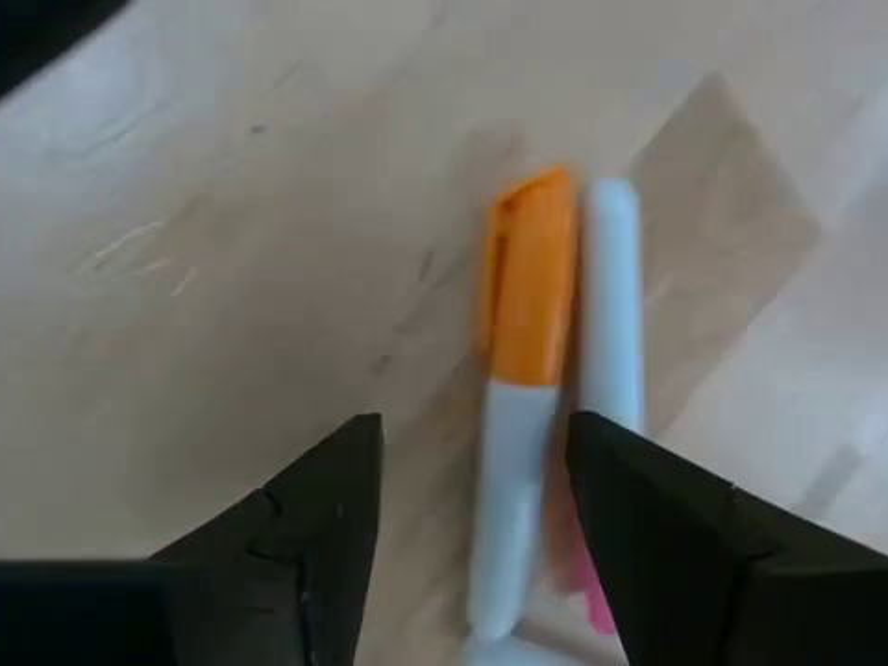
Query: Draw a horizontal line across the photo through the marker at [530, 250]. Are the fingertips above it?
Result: no
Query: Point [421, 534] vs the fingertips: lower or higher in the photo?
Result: lower
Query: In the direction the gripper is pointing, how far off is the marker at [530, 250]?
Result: roughly 7 mm
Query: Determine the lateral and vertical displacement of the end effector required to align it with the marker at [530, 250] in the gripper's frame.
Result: right by 8 mm, up by 34 mm
